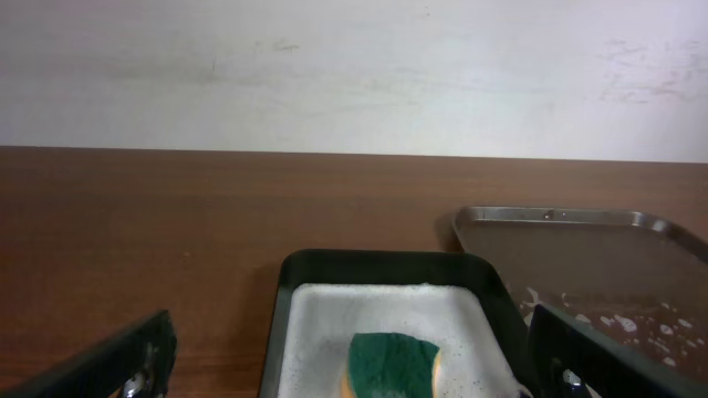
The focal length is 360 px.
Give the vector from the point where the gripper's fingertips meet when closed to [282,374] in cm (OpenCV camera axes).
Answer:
(-5.2, 9.2, 16.1)

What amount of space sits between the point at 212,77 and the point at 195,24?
0.248 feet

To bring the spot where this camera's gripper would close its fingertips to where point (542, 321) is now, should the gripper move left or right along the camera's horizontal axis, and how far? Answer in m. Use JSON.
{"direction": "right", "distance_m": 0.048}

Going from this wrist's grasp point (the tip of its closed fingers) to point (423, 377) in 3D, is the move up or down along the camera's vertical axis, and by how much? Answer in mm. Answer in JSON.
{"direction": "down", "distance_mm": 82}

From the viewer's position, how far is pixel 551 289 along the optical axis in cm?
35.8

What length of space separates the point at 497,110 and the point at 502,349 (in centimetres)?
45.6

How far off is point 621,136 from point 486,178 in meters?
0.317

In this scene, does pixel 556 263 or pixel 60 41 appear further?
pixel 60 41

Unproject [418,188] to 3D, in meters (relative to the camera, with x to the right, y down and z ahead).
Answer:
(0.093, -0.017, 0.533)

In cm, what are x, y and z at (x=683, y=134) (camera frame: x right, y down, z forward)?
(63.0, -12.6, 68.4)

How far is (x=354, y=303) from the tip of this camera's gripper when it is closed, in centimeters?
23.4

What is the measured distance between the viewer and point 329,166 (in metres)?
0.578

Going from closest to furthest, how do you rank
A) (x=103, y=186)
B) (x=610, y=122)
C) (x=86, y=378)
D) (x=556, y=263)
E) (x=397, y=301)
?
(x=86, y=378), (x=397, y=301), (x=556, y=263), (x=103, y=186), (x=610, y=122)

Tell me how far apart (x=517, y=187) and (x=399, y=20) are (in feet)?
1.028

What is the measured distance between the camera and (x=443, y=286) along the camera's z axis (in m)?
0.344

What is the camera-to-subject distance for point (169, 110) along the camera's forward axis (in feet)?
1.872

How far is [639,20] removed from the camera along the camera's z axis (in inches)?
22.55

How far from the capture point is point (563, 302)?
343mm

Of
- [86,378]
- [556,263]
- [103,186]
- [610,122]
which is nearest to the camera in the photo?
[86,378]

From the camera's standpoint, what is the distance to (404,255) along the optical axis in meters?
0.338

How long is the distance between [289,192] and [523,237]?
30.8 cm

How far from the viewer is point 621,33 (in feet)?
1.902

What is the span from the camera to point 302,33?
535 mm

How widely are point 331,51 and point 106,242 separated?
0.395 meters

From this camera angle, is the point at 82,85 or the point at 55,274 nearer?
the point at 55,274

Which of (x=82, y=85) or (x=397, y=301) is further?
(x=82, y=85)

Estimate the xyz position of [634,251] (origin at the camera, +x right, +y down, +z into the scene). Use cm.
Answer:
(33.4, 6.2, 42.7)
